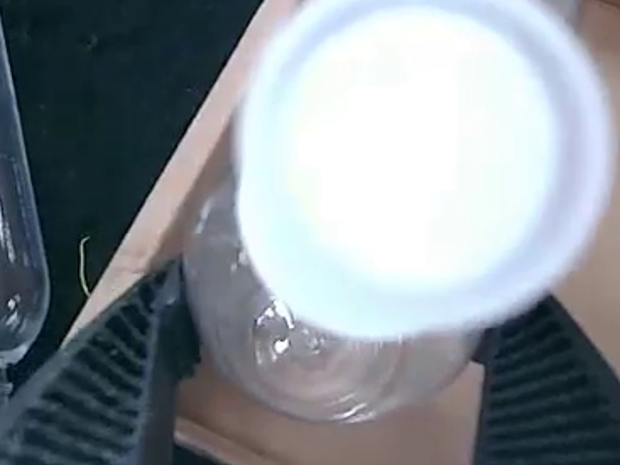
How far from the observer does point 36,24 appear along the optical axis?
202 mm

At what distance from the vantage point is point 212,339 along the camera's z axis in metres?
0.11

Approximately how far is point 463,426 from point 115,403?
10.5cm

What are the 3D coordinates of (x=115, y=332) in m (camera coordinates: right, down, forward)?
(-0.026, 0.013, 0.105)

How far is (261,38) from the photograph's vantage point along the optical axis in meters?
0.14

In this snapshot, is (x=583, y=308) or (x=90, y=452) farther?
(x=583, y=308)

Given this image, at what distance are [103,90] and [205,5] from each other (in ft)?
0.12

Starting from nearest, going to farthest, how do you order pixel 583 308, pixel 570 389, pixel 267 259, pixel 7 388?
pixel 267 259 → pixel 570 389 → pixel 7 388 → pixel 583 308

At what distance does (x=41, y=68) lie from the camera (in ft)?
0.65

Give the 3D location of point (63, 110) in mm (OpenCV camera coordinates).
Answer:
(-64, -31, 197)

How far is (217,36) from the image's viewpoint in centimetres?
20.4

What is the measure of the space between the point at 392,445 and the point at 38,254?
88mm

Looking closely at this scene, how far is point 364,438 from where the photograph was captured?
0.578 feet

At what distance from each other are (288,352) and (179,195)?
0.134 feet

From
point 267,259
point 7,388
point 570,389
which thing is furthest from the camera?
point 7,388

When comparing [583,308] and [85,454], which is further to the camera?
[583,308]

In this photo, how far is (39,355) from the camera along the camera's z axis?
0.18 m

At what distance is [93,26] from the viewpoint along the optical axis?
0.667 ft

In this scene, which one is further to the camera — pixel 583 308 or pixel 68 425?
pixel 583 308

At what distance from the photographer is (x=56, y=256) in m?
0.19

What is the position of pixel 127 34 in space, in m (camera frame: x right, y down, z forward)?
(-0.049, -0.053, 0.203)

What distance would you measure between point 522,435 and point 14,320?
0.10 m

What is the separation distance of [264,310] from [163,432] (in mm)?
22
